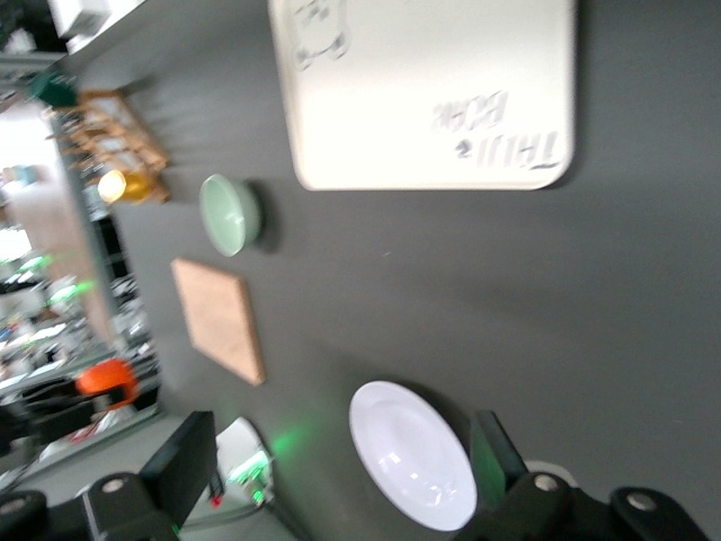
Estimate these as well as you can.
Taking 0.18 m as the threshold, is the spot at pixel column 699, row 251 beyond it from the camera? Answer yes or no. yes
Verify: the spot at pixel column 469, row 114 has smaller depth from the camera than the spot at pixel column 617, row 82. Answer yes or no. no
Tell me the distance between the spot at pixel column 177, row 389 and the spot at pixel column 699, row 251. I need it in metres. 1.519 m
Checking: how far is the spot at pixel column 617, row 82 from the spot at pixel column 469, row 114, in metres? 0.129 m
